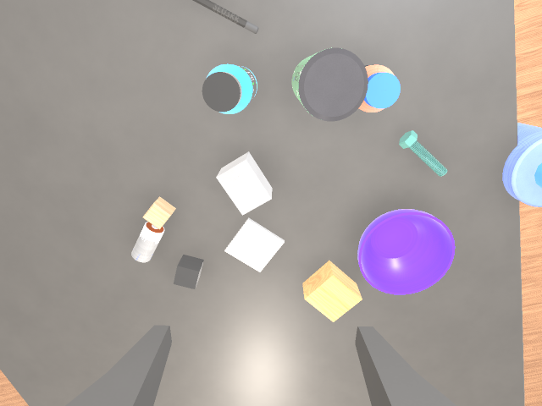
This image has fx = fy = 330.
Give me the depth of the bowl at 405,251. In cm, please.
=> 44.7cm
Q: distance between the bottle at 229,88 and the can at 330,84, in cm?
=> 7.8cm
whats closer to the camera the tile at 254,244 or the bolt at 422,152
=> The bolt
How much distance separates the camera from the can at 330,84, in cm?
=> 25.0cm
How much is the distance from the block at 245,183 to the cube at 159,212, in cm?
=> 11.7cm
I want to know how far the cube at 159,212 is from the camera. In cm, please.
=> 41.0cm
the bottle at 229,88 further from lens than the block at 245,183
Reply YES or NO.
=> NO
